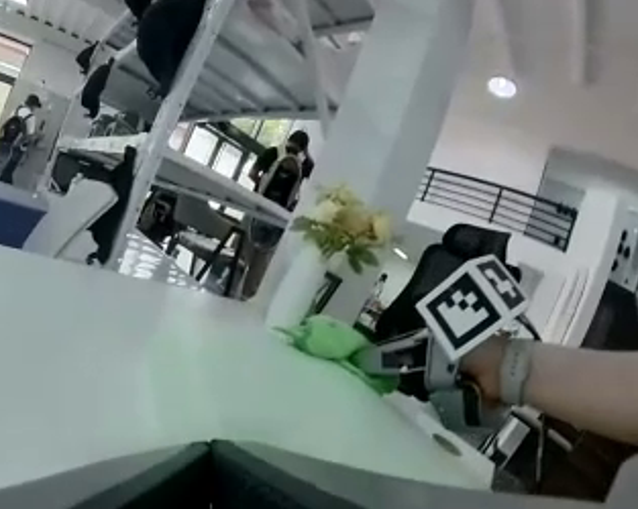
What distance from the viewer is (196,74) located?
0.576 m

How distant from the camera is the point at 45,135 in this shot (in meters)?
3.164

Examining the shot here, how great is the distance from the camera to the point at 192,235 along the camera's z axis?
1.742 m

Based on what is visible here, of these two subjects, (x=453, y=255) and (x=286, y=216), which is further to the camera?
(x=453, y=255)

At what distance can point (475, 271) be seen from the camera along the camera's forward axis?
285 mm

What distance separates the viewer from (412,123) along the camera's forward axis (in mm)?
835

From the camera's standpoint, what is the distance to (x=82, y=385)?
0.180 m

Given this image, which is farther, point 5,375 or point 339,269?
point 339,269

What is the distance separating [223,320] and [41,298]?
316 millimetres

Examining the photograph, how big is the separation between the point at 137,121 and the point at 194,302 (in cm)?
123.0

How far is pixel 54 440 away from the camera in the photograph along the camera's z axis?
0.120 meters

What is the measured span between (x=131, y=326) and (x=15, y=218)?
123.4 centimetres

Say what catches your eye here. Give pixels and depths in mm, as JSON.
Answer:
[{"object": "cloth", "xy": [331, 338], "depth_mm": 396}, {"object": "board", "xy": [239, 371], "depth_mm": 363}]

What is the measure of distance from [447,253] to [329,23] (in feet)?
3.871

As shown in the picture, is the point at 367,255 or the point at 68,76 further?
the point at 68,76

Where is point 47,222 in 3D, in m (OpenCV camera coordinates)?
(-0.714, -0.111, 0.617)

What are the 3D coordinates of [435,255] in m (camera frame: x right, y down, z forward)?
(0.602, -0.001, 1.661)

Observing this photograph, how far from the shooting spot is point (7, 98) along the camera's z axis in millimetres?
2880
